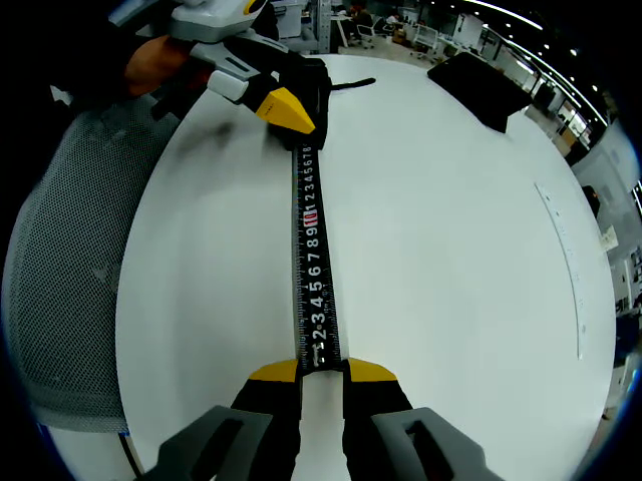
The real width of the tape measure at (319,355) is roughly one inch.
From the lens, the tape measure at (319,355) is about four inches away.
